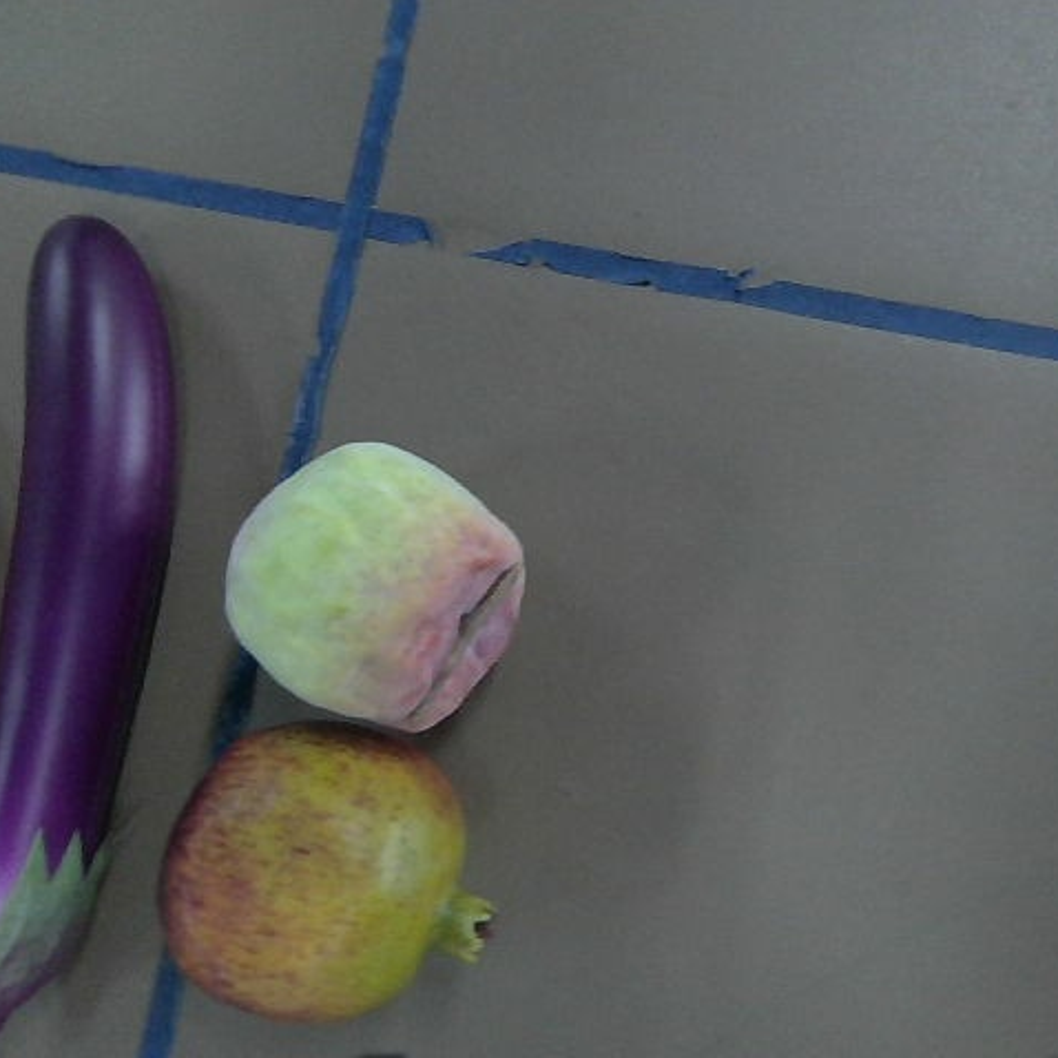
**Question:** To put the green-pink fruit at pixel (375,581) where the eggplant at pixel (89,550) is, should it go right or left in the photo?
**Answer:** Left

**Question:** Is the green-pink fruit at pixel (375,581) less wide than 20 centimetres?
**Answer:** Yep

